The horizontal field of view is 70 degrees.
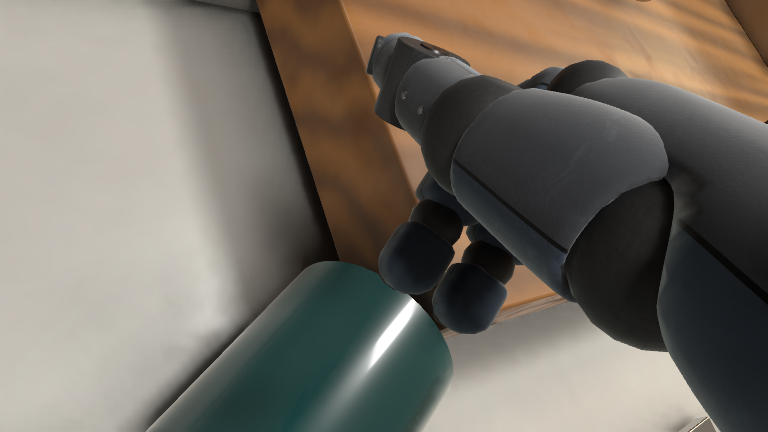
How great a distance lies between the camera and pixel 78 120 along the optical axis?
277 millimetres

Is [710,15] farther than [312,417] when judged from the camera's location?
Yes

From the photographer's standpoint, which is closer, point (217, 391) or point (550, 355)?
point (217, 391)

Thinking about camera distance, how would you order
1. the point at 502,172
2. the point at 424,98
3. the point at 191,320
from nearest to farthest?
the point at 502,172
the point at 424,98
the point at 191,320

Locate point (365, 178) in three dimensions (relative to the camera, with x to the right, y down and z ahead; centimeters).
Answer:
(-0.9, -1.9, 27.1)

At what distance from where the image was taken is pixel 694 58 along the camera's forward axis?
0.598 meters

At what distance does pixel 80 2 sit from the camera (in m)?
0.308

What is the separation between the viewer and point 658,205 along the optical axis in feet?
0.221

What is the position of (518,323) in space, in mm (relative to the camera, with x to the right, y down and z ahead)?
(98, 78, 398)

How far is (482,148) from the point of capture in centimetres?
8.7

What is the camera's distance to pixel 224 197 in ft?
1.002

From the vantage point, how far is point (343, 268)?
0.785 ft

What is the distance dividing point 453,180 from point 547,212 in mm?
22

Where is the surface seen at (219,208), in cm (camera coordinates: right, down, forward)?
(-9.0, -0.4, 30.1)

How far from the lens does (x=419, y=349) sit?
224mm

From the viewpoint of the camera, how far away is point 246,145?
330mm

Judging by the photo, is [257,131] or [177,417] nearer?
[177,417]

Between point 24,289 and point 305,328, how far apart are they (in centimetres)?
12.4

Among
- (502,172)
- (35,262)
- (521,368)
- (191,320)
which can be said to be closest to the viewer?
(502,172)

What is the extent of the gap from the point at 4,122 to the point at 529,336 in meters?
0.344

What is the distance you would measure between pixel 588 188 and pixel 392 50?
72 millimetres

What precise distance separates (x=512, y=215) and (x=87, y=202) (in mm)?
242

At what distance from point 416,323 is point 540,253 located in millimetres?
155
